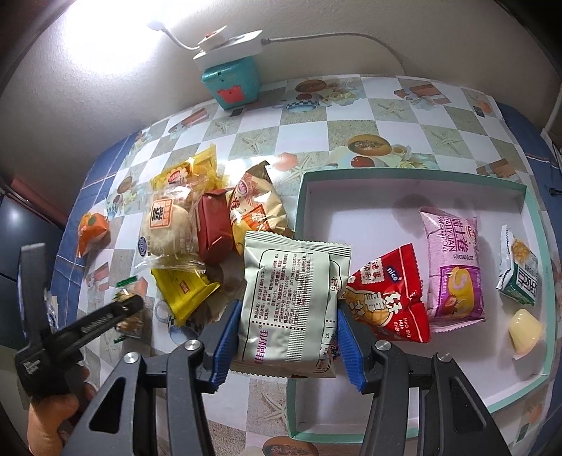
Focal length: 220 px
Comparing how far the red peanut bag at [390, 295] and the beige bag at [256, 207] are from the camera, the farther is the beige bag.
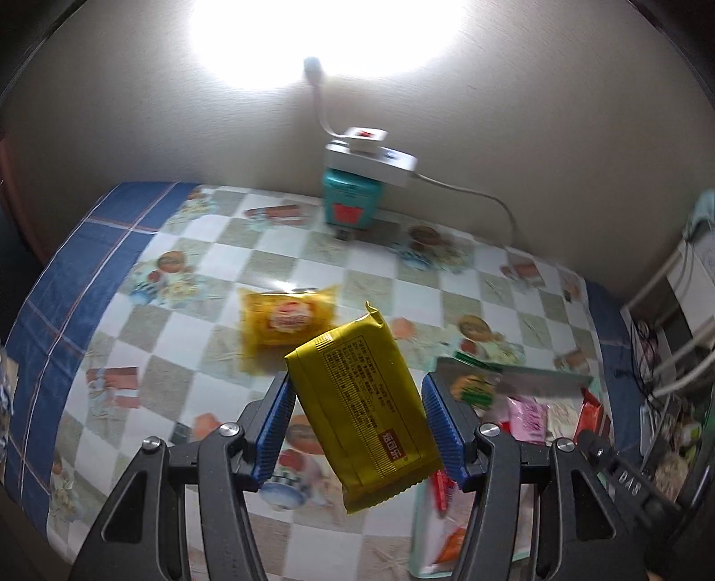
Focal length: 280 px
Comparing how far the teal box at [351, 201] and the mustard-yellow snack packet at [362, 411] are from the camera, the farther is the teal box.
